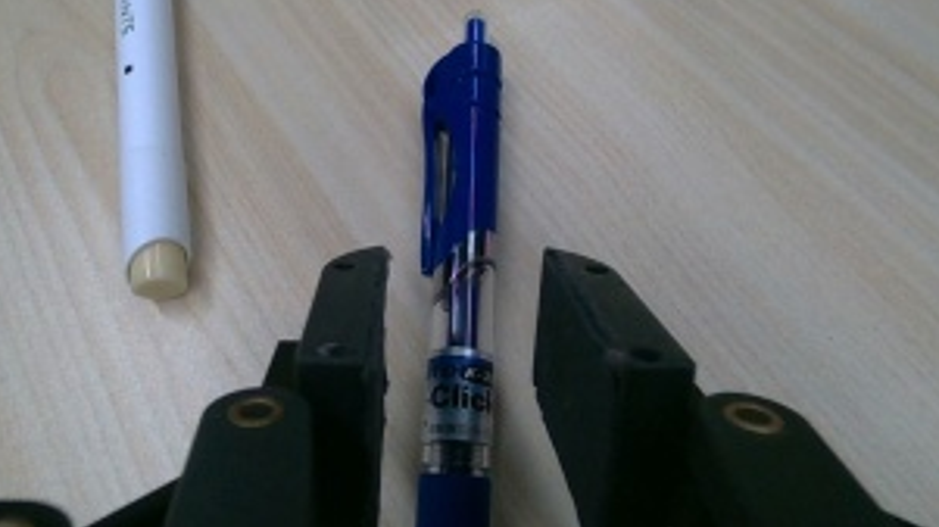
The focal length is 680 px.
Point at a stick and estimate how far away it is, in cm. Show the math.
Location: (148, 67)
Opposite edges: (121, 91), (180, 88)
Size in the image = √((180 - 121)² + (91 - 88)²) = 59 px
Actual size ≈ 1.2 cm
Distance = focal length × actual size / size in the image = 680 × 1.2 / 59 = 13.8 cm
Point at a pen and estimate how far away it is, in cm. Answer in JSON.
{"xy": [460, 160], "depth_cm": 13.1}
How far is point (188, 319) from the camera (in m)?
0.13
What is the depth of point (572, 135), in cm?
14.3
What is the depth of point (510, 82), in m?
0.15
